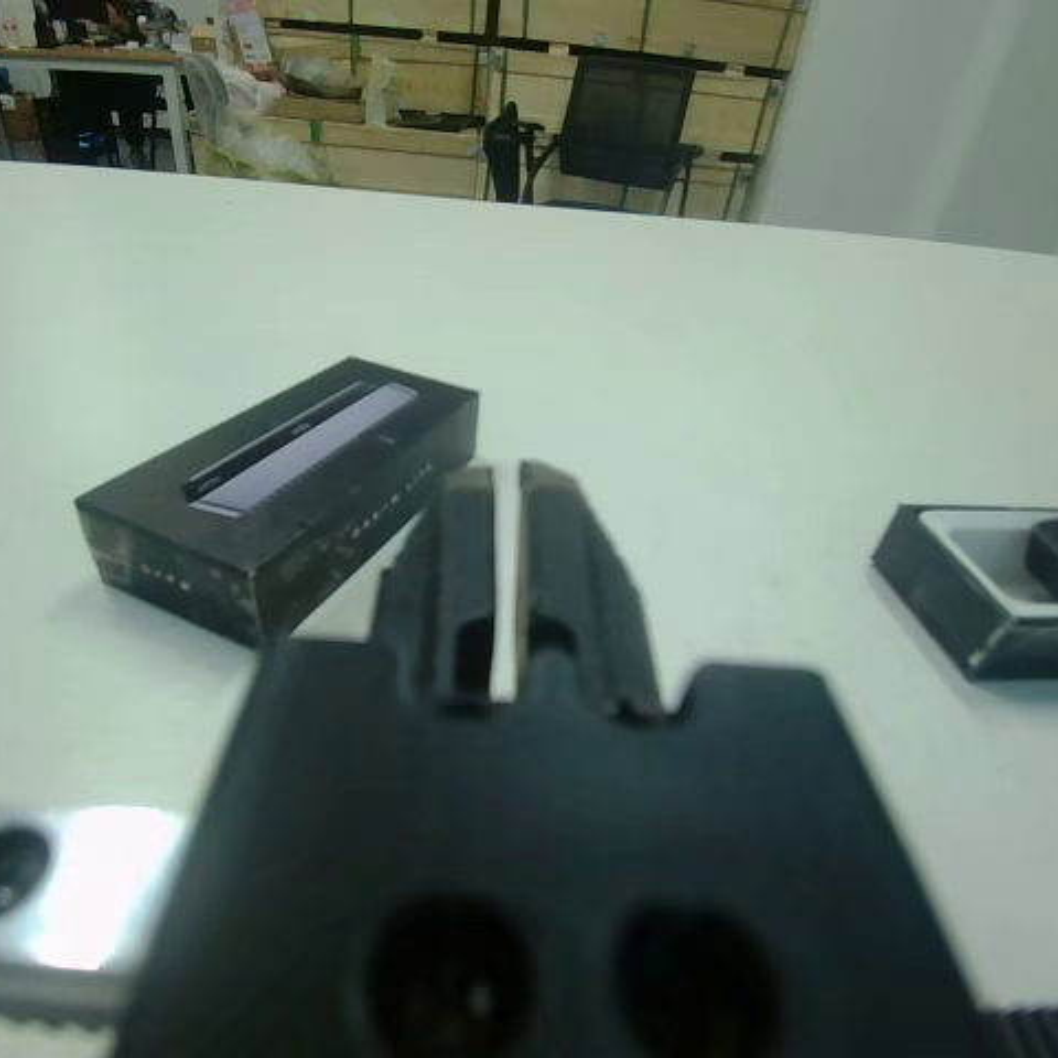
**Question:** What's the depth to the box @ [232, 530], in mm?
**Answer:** approx. 156mm

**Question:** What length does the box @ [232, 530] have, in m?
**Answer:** approx. 0.12m

